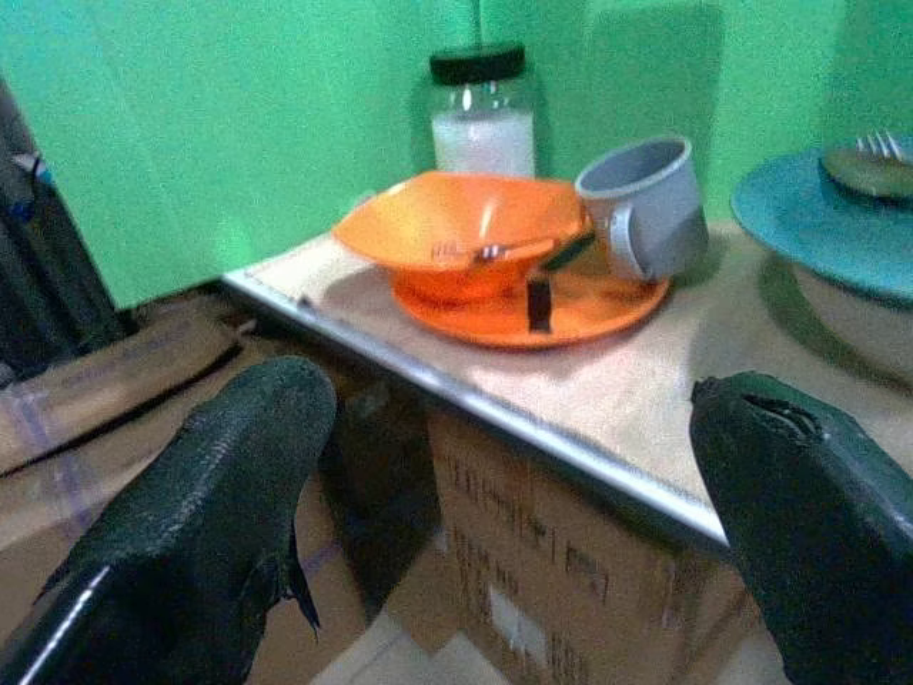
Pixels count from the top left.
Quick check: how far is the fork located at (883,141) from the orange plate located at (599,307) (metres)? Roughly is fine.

approx 0.20 metres

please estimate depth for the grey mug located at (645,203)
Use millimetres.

Maybe 360 millimetres.

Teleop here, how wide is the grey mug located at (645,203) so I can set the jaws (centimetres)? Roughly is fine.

That'd be about 7 centimetres.

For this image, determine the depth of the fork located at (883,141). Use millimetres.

Maybe 353 millimetres.

